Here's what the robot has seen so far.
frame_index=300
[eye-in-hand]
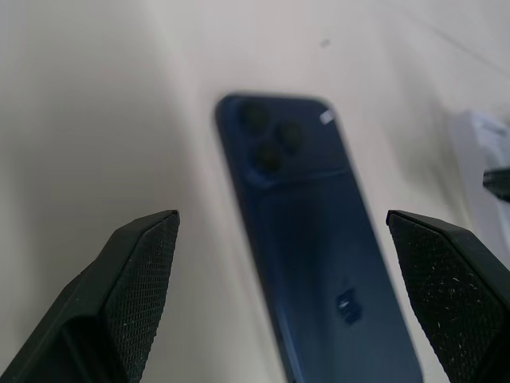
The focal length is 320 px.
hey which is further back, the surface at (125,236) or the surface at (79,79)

the surface at (79,79)

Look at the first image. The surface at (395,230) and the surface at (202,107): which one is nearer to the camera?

the surface at (395,230)

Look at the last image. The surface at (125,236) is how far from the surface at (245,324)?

roughly 7 cm

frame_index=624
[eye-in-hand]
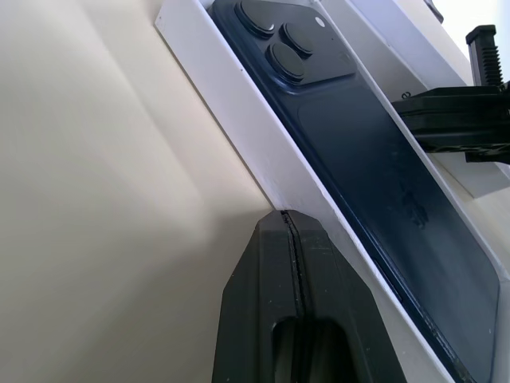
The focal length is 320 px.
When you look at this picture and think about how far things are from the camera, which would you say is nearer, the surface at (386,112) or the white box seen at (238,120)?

the white box seen at (238,120)

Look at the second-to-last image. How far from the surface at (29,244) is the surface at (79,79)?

roughly 6 cm

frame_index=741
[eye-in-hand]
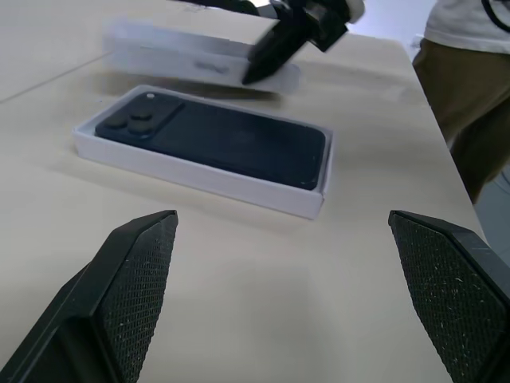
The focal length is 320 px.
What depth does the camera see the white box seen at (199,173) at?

roughly 20 cm

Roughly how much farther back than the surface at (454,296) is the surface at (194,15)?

roughly 52 cm

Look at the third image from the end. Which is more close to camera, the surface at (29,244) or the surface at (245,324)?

the surface at (29,244)

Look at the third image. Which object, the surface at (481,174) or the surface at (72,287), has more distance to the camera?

the surface at (481,174)

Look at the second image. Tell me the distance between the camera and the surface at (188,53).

roughly 11 cm

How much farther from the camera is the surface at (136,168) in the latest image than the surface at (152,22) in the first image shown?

7 cm

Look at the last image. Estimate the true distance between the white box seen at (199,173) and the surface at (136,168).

roughly 5 cm

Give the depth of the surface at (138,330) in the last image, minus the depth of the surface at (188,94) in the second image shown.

-4 cm

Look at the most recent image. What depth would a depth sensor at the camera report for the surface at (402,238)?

roughly 9 cm

